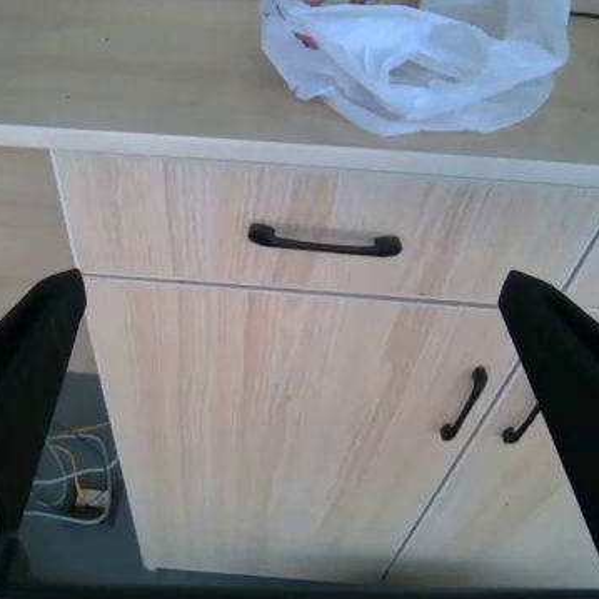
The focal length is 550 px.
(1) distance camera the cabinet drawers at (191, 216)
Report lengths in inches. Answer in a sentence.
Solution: Looking through the camera, the cabinet drawers at (191, 216) is about 18.1 inches away.
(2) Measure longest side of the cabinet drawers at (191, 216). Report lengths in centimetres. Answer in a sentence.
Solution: Judging from the image, the cabinet drawers at (191, 216) is about 43.9 centimetres long.
